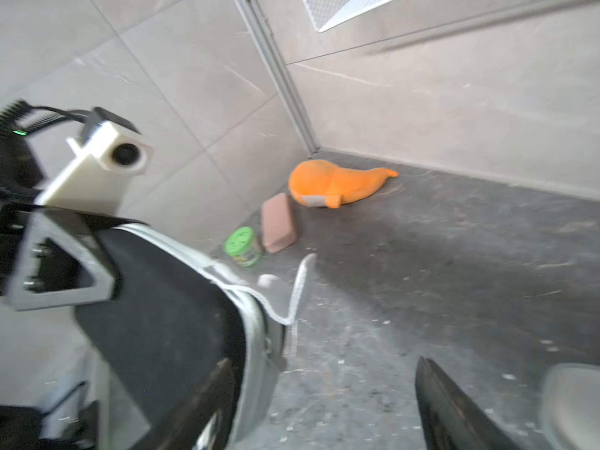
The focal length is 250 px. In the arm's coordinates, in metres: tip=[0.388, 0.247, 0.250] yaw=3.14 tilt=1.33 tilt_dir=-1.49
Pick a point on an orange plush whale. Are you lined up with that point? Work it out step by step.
Orange plush whale: pixel (332, 182)
Where the gripper would land if it went straight down: below the image
Offset right in the image ~ -0.052 m
Offset up in the image ~ 0.396 m
Image right, in the arm's axes = (cos(yaw), sin(yaw)) = (cos(3.14), sin(3.14)) = (-1.000, 0.002)
Image up, in the arm's axes = (-sin(yaw), cos(yaw)) = (-0.002, -1.000)
Move = offset right * image right + offset up * image up = -0.052 * (-1.000, 0.002) + 0.396 * (-0.002, -1.000) = (0.051, -0.396) m
Goal = tip + move = (0.388, 0.247) + (0.051, -0.396) = (0.439, -0.149) m
Distance to move = sqrt(0.051**2 + (-0.396)**2) = 0.399 m
Lined up (within 0.02 m)? 0.399 >= 0.02, so no
